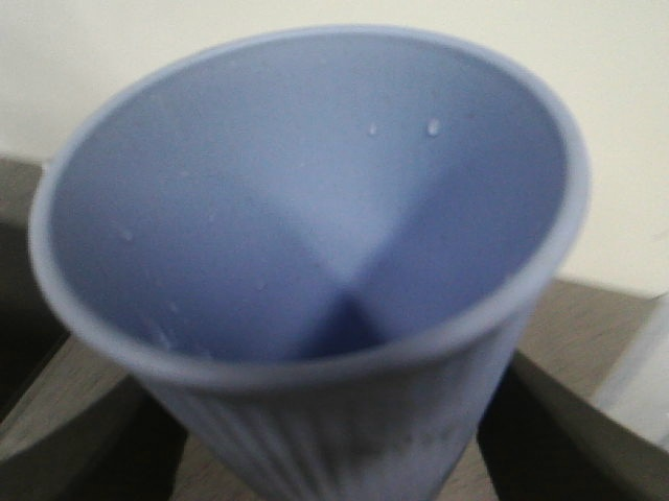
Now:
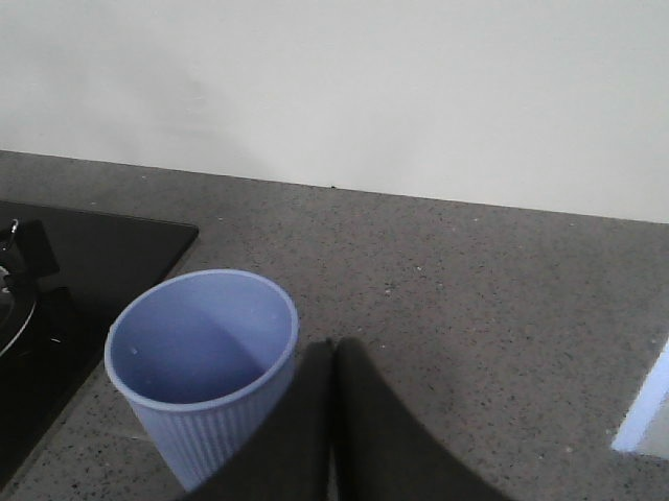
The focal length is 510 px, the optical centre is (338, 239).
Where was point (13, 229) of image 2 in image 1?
out of view
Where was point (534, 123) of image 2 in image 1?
hidden
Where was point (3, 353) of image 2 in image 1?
out of view
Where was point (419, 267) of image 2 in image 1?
hidden
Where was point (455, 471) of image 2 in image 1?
on the gripper
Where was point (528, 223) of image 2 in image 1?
hidden
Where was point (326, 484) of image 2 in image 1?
on the gripper
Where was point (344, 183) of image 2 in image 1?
hidden
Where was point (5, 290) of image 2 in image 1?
out of view
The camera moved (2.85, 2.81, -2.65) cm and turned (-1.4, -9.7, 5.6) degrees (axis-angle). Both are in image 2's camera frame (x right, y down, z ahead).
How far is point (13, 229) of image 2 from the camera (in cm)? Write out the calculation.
In image 1: out of view, so can't triangulate
Estimated depth: about 36.1 cm
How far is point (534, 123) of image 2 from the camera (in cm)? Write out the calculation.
In image 1: hidden, so can't triangulate
Estimated depth: about 44.3 cm
